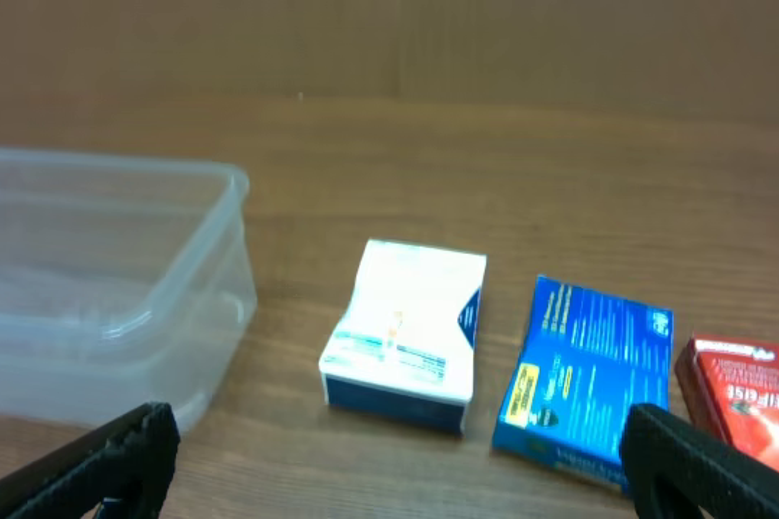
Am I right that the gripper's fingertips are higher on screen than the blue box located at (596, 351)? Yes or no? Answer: no
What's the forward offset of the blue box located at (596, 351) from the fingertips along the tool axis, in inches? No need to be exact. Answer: about 5 inches
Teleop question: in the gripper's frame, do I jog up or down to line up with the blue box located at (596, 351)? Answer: down
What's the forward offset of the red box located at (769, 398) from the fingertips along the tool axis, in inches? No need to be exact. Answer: about 4 inches
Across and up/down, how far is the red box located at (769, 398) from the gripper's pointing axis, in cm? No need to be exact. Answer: right by 19 centimeters, then down by 9 centimeters
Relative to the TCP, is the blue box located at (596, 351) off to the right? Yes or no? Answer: yes
